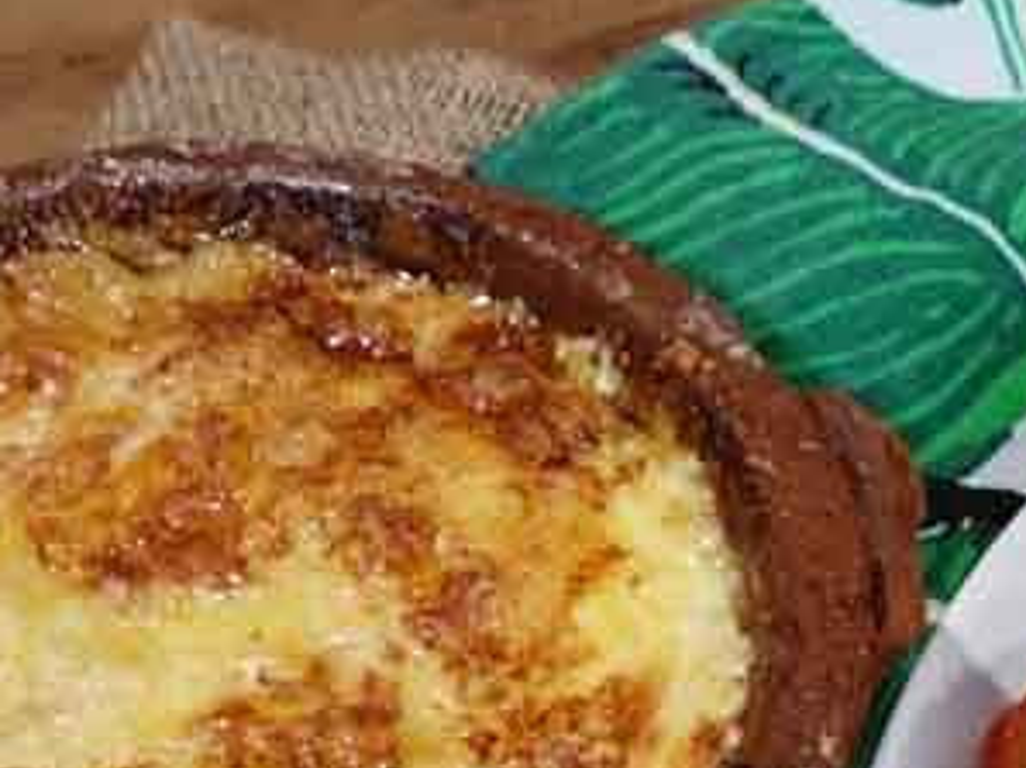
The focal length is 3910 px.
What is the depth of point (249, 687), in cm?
55.2
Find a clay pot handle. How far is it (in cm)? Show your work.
Location: (883, 514)
Opposite edges: (852, 397), (910, 642)
Span in the image = √((910 − 852)² + (642 − 397)²) = 252 px
Physical span ≈ 3.7 cm
Distance from the camera = focal length × physical span ÷ span in the image = 3910 × 3.7 ÷ 252 = 57.4 cm
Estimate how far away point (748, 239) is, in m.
0.741
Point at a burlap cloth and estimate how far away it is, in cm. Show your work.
Location: (318, 98)
Opposite edges: (122, 87), (545, 101)
Span in the image = √((545 − 122)² + (101 − 87)²) = 423 px
Physical span ≈ 8.6 cm
Distance from the camera = focal length × physical span ÷ span in the image = 3910 × 8.6 ÷ 423 = 79.5 cm
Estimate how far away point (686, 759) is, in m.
0.551
